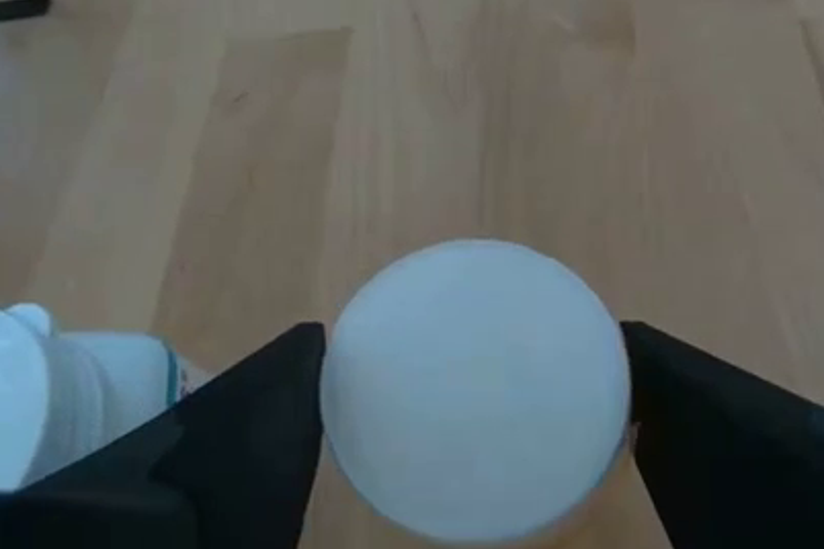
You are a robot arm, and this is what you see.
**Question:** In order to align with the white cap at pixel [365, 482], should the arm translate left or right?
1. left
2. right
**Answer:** 1. left

